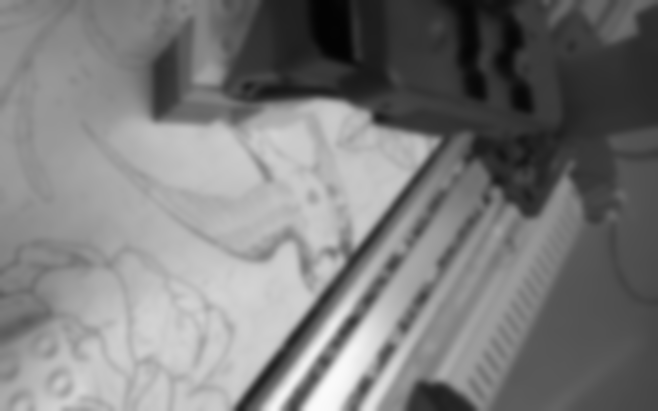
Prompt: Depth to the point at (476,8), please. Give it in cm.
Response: 10.8 centimeters

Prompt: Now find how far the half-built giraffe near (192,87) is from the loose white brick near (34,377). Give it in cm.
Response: 12.7 centimeters

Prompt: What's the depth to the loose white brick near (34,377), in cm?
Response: 16.1 centimeters

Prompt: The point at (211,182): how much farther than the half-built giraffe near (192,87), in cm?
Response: 6.6 centimeters

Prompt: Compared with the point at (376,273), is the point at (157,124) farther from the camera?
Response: No

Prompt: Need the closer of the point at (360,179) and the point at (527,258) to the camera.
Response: The point at (360,179)

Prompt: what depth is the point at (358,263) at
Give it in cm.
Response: 29.6 centimeters

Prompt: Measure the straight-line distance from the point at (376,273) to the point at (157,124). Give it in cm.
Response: 16.0 centimeters

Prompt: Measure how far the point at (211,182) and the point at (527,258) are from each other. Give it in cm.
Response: 25.6 centimeters

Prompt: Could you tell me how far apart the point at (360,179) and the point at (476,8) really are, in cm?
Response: 19.6 centimeters

